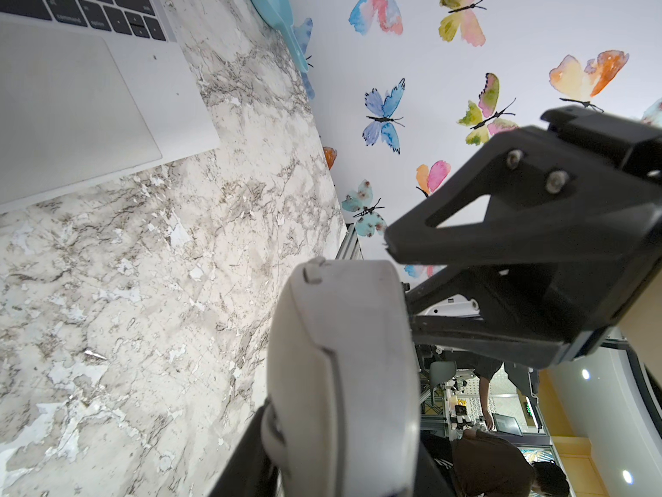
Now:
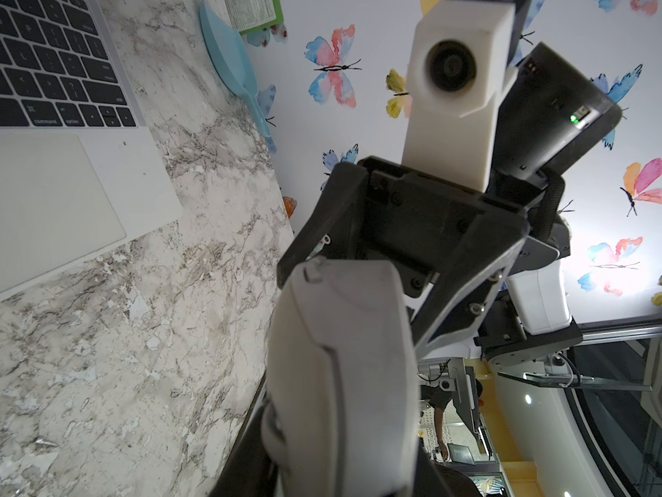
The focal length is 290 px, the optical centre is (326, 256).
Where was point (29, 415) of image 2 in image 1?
[76, 325]
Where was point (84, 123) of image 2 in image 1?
[110, 28]
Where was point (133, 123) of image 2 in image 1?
[163, 37]
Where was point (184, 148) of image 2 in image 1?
[218, 76]
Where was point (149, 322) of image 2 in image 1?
[191, 252]
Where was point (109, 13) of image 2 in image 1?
out of view
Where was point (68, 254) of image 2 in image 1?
[103, 166]
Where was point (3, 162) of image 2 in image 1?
[27, 56]
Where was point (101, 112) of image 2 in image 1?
[128, 19]
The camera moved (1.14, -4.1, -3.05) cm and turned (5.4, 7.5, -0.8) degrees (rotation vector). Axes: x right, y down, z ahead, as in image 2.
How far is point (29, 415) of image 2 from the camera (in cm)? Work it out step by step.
Match in image 1: (76, 325)
Lens distortion: small, but non-square pixels can throw off triangulation
Estimated depth ≈ 18.4 cm
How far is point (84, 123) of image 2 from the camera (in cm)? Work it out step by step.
Match in image 1: (110, 28)
Lens distortion: small, but non-square pixels can throw off triangulation
Estimated depth ≈ 24.2 cm
